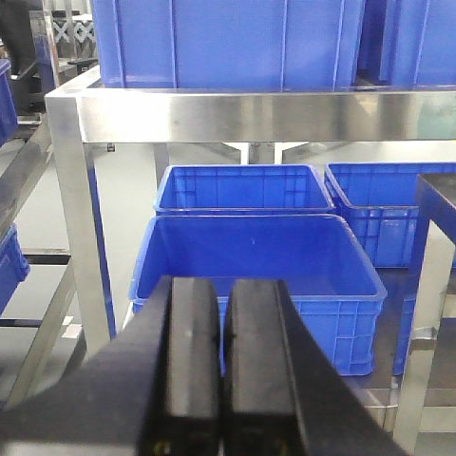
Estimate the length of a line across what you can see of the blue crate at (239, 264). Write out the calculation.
Real size ≈ 45.3 cm
Edges: (145, 235), (381, 308)
Size in pixels = √((381 − 145)² + (308 − 235)²) = 247 px
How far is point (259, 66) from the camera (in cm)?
57.8
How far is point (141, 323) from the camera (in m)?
0.094
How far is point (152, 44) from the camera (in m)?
0.574
